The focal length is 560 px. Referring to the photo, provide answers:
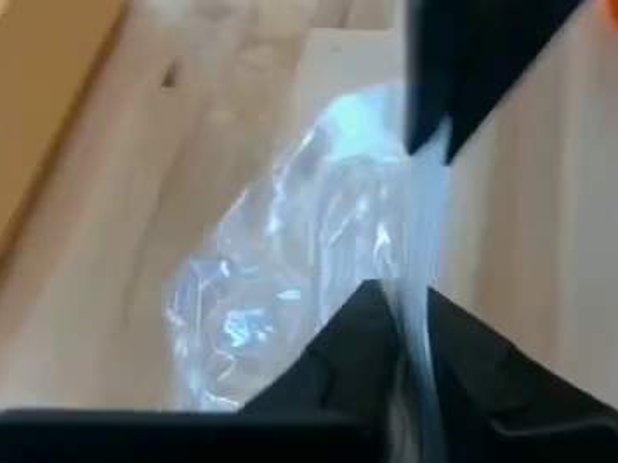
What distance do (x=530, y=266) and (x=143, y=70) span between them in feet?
0.754

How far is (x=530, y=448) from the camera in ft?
0.162

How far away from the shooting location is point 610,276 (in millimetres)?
215

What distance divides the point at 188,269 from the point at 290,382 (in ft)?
0.644

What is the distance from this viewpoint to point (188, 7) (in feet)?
1.085

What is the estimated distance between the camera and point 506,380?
0.214 feet

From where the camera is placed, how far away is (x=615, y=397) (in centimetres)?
19.8

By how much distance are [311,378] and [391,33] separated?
258mm

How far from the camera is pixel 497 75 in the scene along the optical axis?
0.114m

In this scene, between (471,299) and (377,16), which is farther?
(377,16)

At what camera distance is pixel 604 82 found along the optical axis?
0.251 meters

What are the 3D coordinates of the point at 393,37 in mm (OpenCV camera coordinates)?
(44, -102, 288)

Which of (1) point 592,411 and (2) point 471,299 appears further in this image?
(2) point 471,299

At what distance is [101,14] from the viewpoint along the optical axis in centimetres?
31.4

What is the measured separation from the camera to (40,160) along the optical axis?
11.40 inches

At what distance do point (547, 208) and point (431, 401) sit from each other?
0.581 feet

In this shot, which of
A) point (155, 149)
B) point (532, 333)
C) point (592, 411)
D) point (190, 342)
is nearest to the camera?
point (592, 411)

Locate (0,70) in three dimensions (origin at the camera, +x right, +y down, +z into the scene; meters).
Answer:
(-0.135, -0.071, 0.248)

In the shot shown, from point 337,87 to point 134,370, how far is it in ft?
0.534

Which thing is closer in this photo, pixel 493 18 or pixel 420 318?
pixel 420 318

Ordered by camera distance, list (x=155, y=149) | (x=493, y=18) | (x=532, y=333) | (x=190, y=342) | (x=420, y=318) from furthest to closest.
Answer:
(x=155, y=149) > (x=190, y=342) > (x=532, y=333) > (x=493, y=18) > (x=420, y=318)

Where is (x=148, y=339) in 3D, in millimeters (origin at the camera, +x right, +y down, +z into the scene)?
(-69, 46, 246)

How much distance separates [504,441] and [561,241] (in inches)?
7.52
